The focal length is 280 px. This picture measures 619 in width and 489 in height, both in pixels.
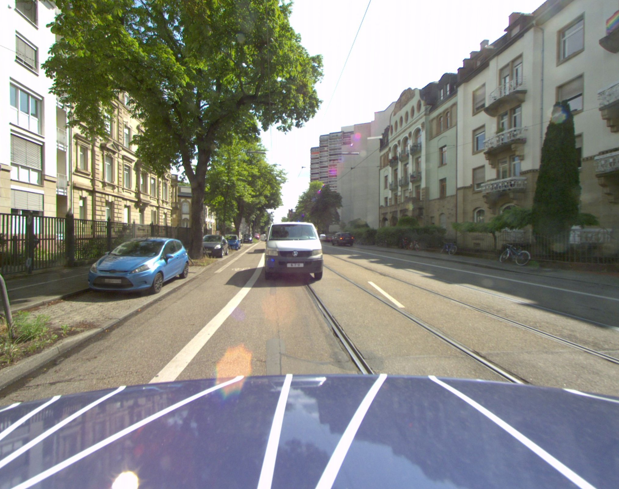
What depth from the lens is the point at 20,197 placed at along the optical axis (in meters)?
14.1

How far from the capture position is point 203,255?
1388 centimetres

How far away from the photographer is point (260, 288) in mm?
8392

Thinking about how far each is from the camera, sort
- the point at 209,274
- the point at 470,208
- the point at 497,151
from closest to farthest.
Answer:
the point at 209,274 < the point at 497,151 < the point at 470,208

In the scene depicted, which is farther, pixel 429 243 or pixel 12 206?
pixel 429 243

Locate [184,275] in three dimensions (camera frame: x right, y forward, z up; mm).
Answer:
(-4427, 9482, -1085)

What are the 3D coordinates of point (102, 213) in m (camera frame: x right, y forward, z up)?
(-16.75, 21.20, 2.48)

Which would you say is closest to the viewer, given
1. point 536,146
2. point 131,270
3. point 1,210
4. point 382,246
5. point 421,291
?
point 131,270

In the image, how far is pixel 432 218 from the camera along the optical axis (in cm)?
3283

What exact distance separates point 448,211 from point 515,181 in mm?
9429

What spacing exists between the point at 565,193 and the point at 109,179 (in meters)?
30.1

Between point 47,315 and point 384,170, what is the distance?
46.1 m

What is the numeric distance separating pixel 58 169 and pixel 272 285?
747 inches

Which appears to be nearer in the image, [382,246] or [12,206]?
[12,206]

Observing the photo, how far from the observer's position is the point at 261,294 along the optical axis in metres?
7.49

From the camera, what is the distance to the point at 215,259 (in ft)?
49.4

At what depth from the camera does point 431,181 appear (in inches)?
1285

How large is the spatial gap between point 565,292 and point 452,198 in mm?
22216

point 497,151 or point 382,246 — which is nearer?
point 497,151

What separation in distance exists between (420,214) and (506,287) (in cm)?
2502

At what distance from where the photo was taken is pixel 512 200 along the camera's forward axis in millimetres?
21669

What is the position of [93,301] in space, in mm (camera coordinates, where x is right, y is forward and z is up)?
(-5496, 6717, -1446)

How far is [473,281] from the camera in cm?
1015
